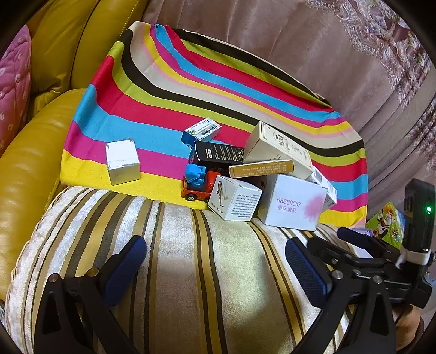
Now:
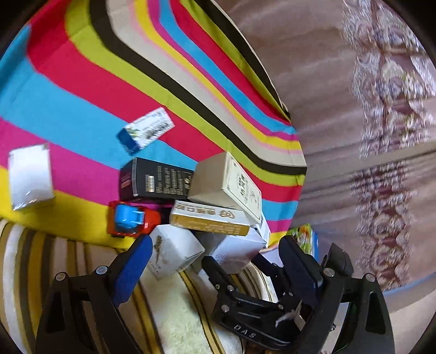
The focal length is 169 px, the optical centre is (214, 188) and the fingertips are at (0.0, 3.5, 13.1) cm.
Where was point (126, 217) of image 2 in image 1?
[193, 170]
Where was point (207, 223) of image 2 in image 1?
[257, 167]
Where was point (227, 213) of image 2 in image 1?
[273, 160]
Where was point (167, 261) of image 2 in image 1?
[227, 197]
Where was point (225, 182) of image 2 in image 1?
[261, 134]
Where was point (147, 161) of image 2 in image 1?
[204, 142]
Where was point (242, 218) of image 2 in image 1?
[287, 160]
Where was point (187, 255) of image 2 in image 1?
[246, 193]
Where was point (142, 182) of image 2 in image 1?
[203, 153]
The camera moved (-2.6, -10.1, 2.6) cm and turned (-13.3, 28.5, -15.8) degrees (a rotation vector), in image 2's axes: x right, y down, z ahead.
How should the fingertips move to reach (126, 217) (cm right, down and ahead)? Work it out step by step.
Same point in image 1: (193, 170)
Lens distortion: significant, but it mostly cancels in the depth
Without the rotation = (193, 170) rotated by (13.3, -28.5, 15.8) degrees = (104, 99)
Disparity in y = 99 − 217 = -118 px
Pixels from centre = 99 − 188 = -89 px
Depth = (focal length × move down − pixels from centre × move ahead) ÷ disparity = (169 × (-10.1) − (-89) × 2.6) ÷ (-118) = (-1706.9 − (-231.4)) ÷ (-118) = -1475.5 ÷ (-118) = 12.5 cm
Right of the camera ≈ -7.3 cm
Down from the camera ≈ 2.4 cm
Offset = (right, down, depth) − fingertips = (-7.3, 2.4, 12.5) − (0.0, 3.5, 13.1) = (-7.3, -1.1, -0.6) cm
If I closed now, would that point be between the fingertips? no
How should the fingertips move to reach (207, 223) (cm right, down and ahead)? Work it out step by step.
Same point in image 1: (257, 167)
Lens distortion: small
Without the rotation = (257, 167) rotated by (13.3, -28.5, 15.8) degrees = (182, 127)
Disparity in y = 127 − 223 = -96 px
Pixels from centre = 127 − 188 = -61 px
Depth = (focal length × move down − pixels from centre × move ahead) ÷ disparity = (169 × (-10.1) − (-61) × 2.6) ÷ (-96) = (-1706.9 − (-158.6)) ÷ (-96) = -1548.3 ÷ (-96) = 16.1 cm
Right of the camera = (x − centre x) × depth ÷ focal length = (207 − 214) × 16.1 ÷ 169 = -0.7 cm
Down from the camera = (y − centre y) × depth ÷ focal length = (223 − 188) × 16.1 ÷ 169 = 3.3 cm
Offset = (right, down, depth) − fingertips = (-0.7, 3.3, 16.1) − (0.0, 3.5, 13.1) = (-0.7, -0.2, 3.0) cm
If I closed now, would that point be between the fingertips? no
